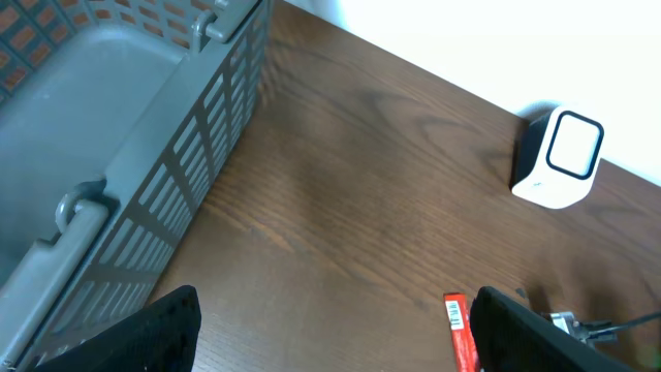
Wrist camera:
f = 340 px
How much extra distance from the camera does the surface at (406, 128) have compared with the surface at (402, 291)? No need to be exact. Use a full sentence. Answer: The front-to-back separation from the surface at (402, 291) back to the surface at (406, 128) is 80mm.
How far away from the viewer does the surface at (449, 116) sit? No need to be exact. Use a full sentence. Answer: The picture puts the surface at (449, 116) at a depth of 523mm.
Is the surface at (252, 215) in excess of 660mm from the lens? True or false? Answer: False
Give me the depth of the surface at (439, 190). No need to be exact. Use a full sentence. Answer: The estimated depth of the surface at (439, 190) from the camera is 478mm.
